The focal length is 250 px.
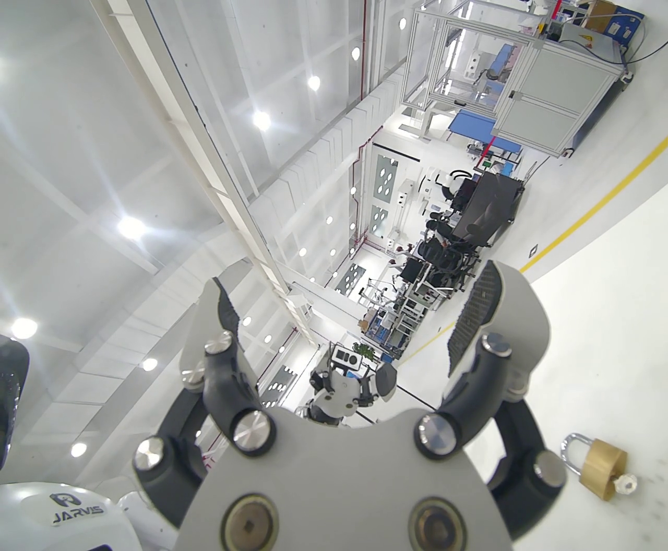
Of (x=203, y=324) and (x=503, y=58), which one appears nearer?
(x=203, y=324)

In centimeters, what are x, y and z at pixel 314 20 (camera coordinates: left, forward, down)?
(38.7, 307.6, -315.4)

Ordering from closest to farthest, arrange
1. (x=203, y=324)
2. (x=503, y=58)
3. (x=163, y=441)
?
(x=163, y=441), (x=203, y=324), (x=503, y=58)

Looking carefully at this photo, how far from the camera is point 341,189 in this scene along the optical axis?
5626mm

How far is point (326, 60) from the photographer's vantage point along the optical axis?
358.7 centimetres

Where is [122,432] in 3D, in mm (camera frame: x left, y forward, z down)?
(3316, 3360, 2511)

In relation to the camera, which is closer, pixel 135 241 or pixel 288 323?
pixel 135 241

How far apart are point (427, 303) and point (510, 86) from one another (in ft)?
13.14

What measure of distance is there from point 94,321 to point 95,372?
2.166ft

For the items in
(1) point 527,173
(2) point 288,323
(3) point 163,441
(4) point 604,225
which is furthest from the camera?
(2) point 288,323

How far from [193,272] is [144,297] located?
67.2 cm

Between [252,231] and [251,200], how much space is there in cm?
66.1

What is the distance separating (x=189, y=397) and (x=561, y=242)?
2719 mm

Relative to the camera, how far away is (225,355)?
8.0cm

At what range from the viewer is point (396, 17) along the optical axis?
13.285 feet

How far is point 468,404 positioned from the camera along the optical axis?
0.06 meters

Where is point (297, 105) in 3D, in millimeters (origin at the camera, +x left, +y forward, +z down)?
(685, 3622, -2336)

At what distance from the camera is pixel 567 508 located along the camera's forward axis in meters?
0.21

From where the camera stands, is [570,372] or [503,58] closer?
[570,372]

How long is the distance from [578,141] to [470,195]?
1.51 meters

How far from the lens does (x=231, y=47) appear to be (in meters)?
2.49

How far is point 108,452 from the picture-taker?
3237 millimetres

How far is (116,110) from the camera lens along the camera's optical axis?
6.751 feet
